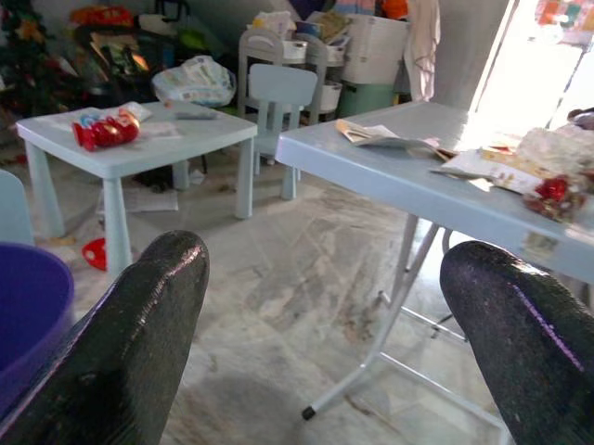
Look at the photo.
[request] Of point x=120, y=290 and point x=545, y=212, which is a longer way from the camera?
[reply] point x=545, y=212
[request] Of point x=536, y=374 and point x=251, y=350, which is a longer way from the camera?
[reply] point x=251, y=350
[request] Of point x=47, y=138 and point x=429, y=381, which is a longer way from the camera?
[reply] point x=47, y=138
